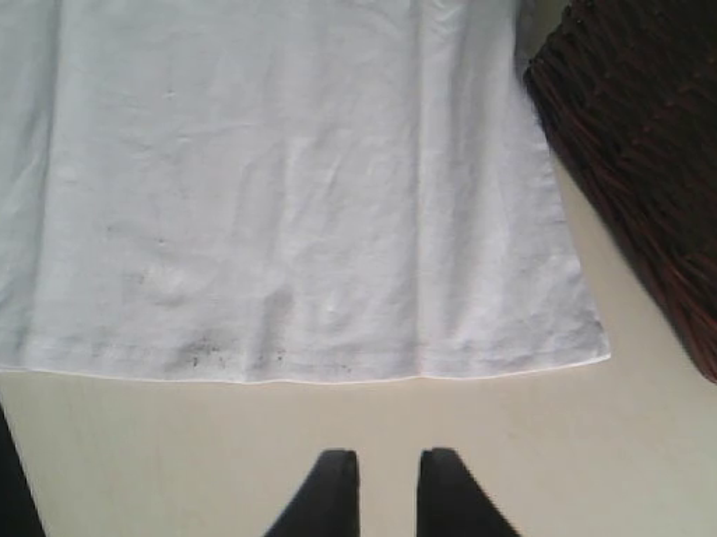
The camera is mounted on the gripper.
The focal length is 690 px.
[INFO] tool tip to the cloth at (199,189): 34.2 cm.
[INFO] the basket at (686,111) offset from the gripper tips along pointing direction: 26.3 cm.
[INFO] wrist-cam vertical offset from the gripper's centerline to the basket at (686,111): Up 4.4 cm.
[INFO] the basket at (686,111) L-R distance from jaws: Right 15.5 cm.
